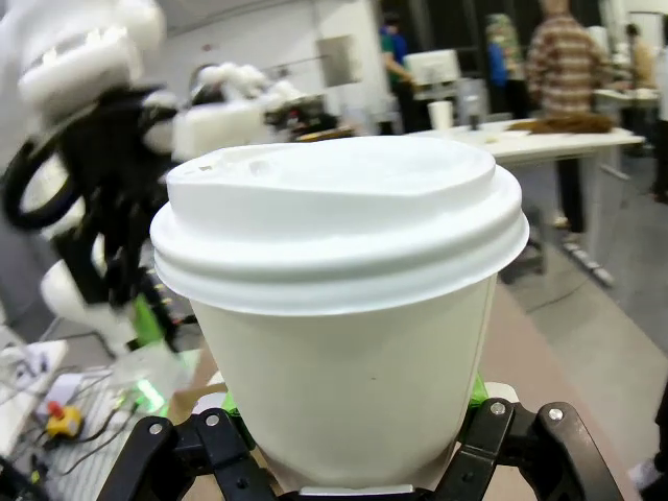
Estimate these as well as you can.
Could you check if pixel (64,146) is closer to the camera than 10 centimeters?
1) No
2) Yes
1)
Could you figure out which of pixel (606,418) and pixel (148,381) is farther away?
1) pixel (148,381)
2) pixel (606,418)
2)
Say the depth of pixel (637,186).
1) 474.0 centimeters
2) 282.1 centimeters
2)
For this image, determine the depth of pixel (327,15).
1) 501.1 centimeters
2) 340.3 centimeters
1)
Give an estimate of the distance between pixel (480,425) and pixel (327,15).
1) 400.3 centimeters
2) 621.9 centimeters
2)
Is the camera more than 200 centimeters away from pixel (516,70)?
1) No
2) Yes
2)
